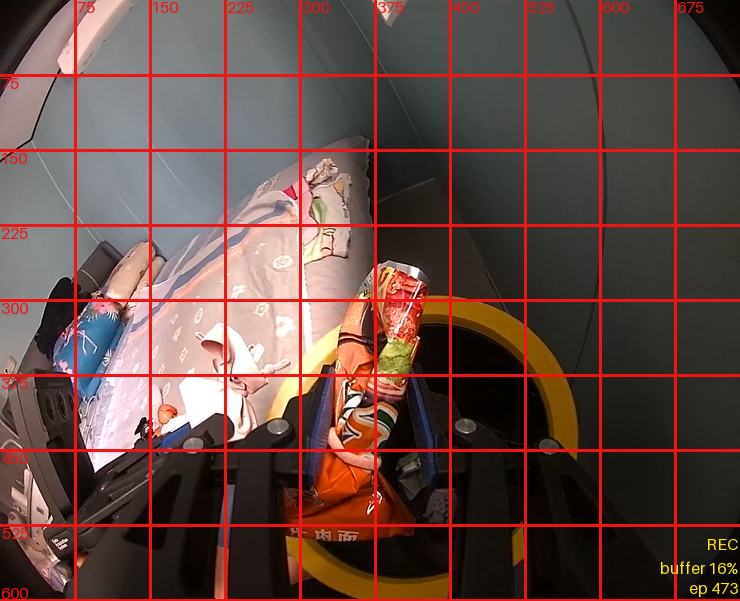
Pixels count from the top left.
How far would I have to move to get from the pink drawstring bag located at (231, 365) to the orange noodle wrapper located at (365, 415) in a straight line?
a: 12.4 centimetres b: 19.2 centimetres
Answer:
a
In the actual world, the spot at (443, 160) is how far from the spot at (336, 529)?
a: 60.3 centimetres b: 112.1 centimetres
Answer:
b
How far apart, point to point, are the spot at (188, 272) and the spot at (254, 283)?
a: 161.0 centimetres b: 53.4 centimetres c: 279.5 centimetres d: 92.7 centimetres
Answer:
b
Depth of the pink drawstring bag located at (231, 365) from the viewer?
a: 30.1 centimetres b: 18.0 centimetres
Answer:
b
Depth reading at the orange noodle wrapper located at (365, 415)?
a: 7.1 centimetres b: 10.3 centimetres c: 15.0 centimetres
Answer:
b
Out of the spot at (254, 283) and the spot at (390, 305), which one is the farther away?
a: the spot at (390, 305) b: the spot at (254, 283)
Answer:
b
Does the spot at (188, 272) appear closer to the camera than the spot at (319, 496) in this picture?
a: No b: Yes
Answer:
a
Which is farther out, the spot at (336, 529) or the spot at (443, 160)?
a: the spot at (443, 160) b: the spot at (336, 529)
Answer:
a
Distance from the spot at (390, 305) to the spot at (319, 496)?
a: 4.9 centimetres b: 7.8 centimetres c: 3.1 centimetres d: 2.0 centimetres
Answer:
b
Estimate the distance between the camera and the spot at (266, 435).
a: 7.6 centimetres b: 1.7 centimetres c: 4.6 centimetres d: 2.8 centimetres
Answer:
a
